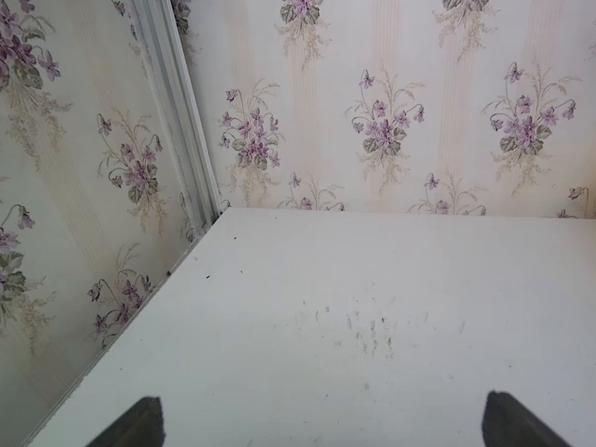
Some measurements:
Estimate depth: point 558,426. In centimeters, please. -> 24.1 cm
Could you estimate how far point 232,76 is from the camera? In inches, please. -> 22.4 in
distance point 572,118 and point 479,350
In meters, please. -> 0.372 m
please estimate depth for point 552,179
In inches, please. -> 19.0 in
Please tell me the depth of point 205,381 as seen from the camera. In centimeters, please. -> 32.3 cm
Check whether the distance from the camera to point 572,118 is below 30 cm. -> No
